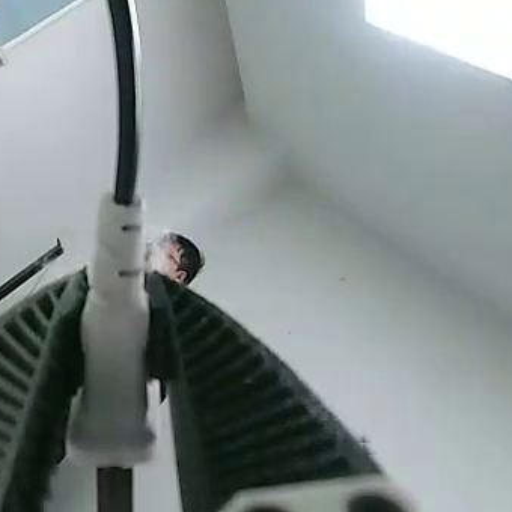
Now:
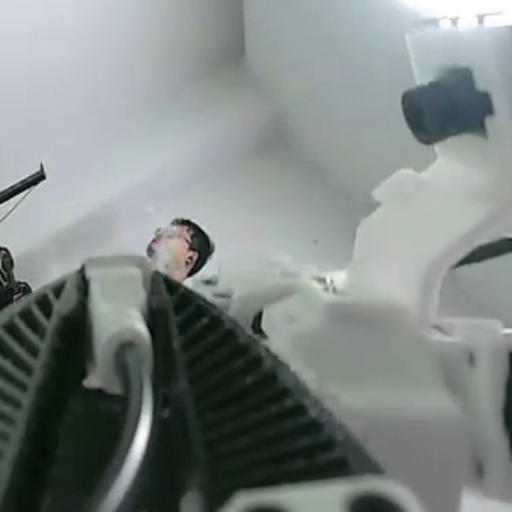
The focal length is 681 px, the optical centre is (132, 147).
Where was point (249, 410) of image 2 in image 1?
on the gripper
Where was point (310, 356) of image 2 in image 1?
hidden
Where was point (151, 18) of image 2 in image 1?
[147, 81]
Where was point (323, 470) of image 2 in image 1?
on the gripper
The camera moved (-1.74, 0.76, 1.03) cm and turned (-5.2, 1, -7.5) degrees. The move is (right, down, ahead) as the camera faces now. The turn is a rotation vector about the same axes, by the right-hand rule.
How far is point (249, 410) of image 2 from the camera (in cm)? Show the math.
Match in image 1: it moves with the camera, so can't triangulate
Estimated depth ≈ 9.2 cm
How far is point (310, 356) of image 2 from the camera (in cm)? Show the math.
Match in image 1: hidden, so can't triangulate
Estimated depth ≈ 14.9 cm
